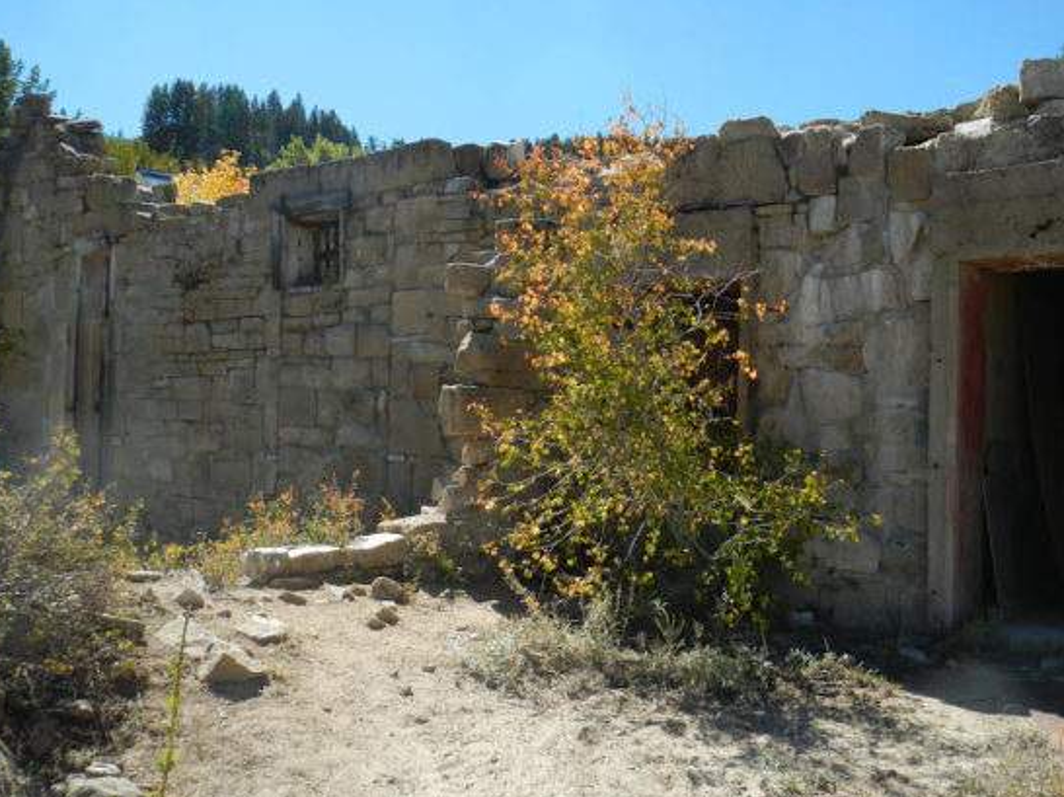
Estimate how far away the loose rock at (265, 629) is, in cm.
413.3
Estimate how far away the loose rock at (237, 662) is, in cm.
360.1
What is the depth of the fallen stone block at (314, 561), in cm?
523.8
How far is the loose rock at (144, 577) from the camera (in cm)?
463.3
